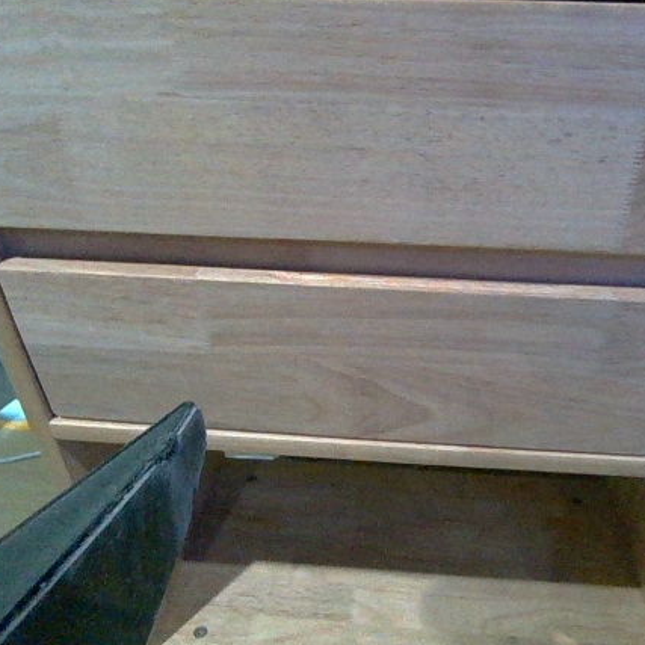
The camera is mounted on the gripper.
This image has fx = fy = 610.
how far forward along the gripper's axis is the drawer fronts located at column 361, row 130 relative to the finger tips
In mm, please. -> ~242 mm
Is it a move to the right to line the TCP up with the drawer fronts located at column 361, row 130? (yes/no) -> no
